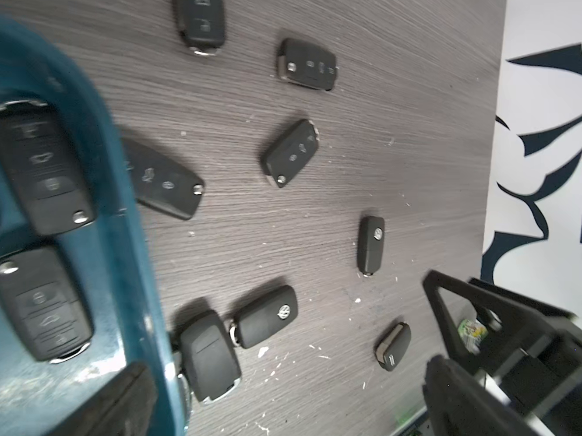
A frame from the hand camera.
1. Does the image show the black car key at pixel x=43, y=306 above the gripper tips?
Yes
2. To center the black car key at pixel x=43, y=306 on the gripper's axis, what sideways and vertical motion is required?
Left by 5.2 inches, then down by 1.1 inches
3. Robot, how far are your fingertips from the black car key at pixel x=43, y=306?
Around 5.9 inches
